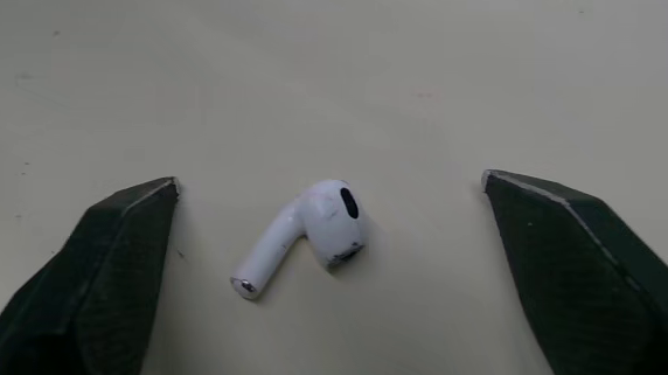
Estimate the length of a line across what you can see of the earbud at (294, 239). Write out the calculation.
True size ≈ 3.0 cm
Edges: (237, 269), (358, 208)
Size in pixels = √((358 − 237)² + (269 − 208)²) = 136 px
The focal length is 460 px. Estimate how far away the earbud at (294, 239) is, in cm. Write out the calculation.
Depth = focal length × true size / size in pixels = 460 × 3.0 / 136 = 10.1 cm
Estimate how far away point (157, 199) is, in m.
0.09
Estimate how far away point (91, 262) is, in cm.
6.4
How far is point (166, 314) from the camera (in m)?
0.09
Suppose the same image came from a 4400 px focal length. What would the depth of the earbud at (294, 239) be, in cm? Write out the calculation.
Depth = focal length × true size / size in pixels = 4400 × 3.0 / 136 = 97.1 cm
